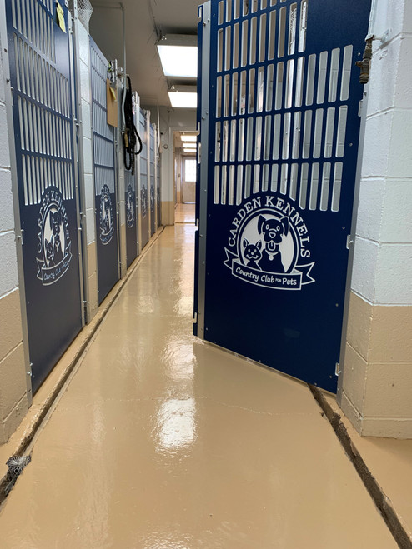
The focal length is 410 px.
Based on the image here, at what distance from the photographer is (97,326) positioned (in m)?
3.17

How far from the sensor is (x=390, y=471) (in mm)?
1594

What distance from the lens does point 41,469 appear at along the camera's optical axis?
1591 millimetres

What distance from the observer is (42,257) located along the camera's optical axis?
87.6 inches

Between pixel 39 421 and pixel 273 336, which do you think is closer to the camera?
pixel 39 421

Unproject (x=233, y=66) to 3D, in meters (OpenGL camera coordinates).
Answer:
(0.16, 1.22, -2.38)

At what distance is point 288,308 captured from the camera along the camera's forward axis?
2.31 metres

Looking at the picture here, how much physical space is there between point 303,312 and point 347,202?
639 mm

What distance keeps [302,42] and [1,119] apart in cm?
149

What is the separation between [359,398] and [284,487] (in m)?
0.56

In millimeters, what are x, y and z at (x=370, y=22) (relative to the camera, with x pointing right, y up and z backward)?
(688, 1056, -1697)

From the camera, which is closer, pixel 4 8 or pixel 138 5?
pixel 4 8

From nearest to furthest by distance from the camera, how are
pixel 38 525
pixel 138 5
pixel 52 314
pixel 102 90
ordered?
pixel 38 525 → pixel 52 314 → pixel 102 90 → pixel 138 5

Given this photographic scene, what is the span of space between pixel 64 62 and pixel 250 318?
6.66 ft

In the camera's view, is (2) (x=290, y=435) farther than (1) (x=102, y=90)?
No

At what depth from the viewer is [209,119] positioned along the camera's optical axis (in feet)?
8.38

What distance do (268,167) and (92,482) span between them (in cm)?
177

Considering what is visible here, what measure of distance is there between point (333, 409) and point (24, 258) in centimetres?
169

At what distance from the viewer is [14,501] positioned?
1432mm

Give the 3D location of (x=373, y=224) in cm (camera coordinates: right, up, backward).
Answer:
(71, 21, -173)

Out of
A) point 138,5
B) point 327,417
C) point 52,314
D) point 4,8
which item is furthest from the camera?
point 138,5

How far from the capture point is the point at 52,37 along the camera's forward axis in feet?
7.85

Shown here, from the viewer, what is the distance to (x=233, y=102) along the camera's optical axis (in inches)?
95.7
